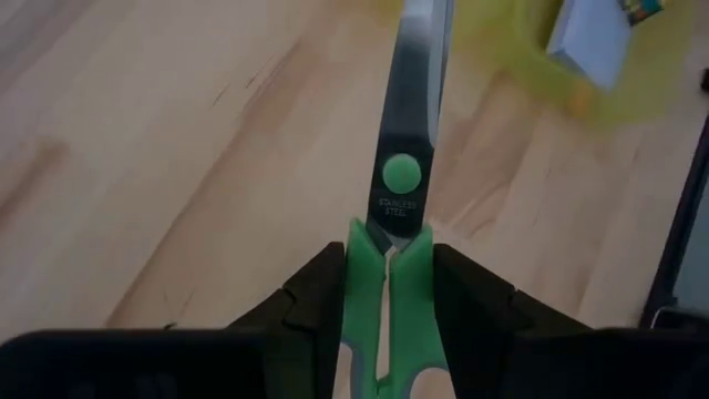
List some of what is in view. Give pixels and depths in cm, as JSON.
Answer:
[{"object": "shut blades", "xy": [413, 100], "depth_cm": 9.6}]

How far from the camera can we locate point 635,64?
12.27 inches

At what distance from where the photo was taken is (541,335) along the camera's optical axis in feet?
0.185

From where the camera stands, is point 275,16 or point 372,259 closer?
point 372,259

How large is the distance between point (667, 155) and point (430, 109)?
0.339 meters

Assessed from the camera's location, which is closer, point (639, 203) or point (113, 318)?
point (113, 318)

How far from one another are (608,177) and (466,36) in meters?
0.167

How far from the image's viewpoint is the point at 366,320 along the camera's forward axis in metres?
0.095

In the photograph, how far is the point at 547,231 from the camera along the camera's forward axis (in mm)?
275

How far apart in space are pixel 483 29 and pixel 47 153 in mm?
308

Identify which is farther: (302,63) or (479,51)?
(479,51)

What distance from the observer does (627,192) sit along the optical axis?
0.982 ft

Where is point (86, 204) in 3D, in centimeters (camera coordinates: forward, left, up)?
(20.3, 15.4, -0.1)

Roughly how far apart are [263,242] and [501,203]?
174 mm

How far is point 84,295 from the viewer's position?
0.646ft

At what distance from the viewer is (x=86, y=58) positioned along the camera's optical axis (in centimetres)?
21.3

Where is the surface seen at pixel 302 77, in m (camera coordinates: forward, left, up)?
(0.244, 0.037, 0.086)

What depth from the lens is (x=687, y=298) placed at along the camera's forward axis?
0.929ft
